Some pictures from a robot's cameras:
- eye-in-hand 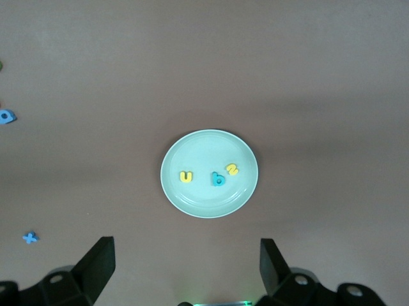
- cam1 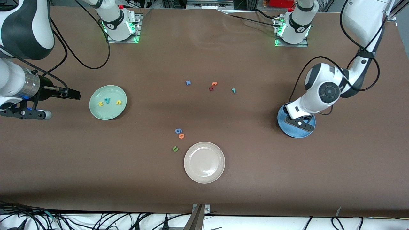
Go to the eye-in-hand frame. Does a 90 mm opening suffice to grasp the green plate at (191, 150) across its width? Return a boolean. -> false
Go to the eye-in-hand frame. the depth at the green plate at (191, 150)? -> 502 mm
